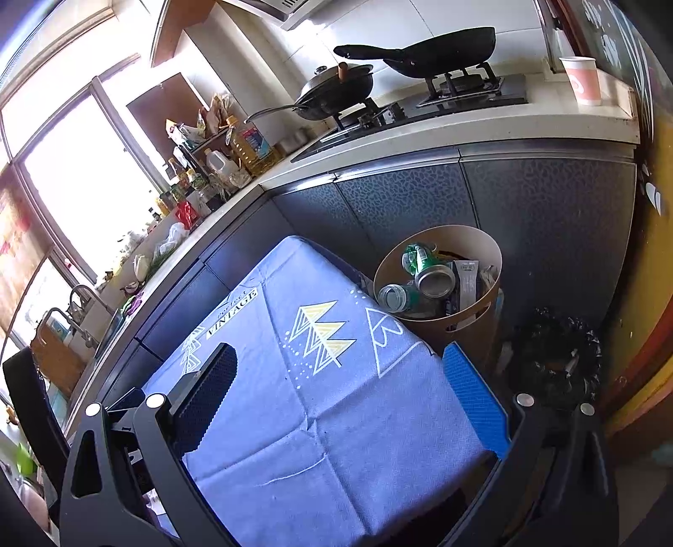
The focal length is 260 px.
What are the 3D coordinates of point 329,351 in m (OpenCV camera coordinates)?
(-0.012, 0.099, 0.344)

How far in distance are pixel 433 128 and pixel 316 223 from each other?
1.983ft

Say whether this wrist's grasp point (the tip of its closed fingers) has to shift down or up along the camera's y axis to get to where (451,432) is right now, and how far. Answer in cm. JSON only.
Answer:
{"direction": "down", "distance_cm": 10.9}

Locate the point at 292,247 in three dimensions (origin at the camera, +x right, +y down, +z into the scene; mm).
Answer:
(-106, -71, 597)

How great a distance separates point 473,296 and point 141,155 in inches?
66.07

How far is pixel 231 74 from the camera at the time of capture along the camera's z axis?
37.40 inches

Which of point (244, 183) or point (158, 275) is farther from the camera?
point (244, 183)

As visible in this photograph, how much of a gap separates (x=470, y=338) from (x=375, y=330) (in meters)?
0.160

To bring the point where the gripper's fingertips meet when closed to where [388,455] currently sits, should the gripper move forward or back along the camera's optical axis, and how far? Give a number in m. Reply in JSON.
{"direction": "forward", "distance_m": 0.086}

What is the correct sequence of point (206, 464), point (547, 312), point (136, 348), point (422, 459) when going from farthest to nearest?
point (136, 348)
point (547, 312)
point (206, 464)
point (422, 459)

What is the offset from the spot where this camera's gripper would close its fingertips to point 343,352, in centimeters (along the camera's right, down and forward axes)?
(0.6, 6.0, 20.0)

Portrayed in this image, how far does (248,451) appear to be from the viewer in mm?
290

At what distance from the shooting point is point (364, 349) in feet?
1.029

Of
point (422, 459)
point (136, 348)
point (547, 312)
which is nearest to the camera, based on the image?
point (422, 459)

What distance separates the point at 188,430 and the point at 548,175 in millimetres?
538

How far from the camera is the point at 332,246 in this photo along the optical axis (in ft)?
3.277

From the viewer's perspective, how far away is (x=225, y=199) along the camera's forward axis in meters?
1.141

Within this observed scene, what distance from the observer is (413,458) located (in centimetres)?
19.9

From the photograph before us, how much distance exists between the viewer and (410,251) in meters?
0.403

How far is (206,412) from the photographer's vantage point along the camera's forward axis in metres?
0.080

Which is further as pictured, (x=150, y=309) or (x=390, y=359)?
(x=150, y=309)

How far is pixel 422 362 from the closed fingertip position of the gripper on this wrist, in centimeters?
16.8

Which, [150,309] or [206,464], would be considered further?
[150,309]

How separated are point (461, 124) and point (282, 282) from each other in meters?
0.460

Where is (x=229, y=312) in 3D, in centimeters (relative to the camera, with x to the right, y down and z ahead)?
(-26.2, 8.0, 57.9)

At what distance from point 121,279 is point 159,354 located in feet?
1.948

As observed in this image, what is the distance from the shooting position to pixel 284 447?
0.897 ft
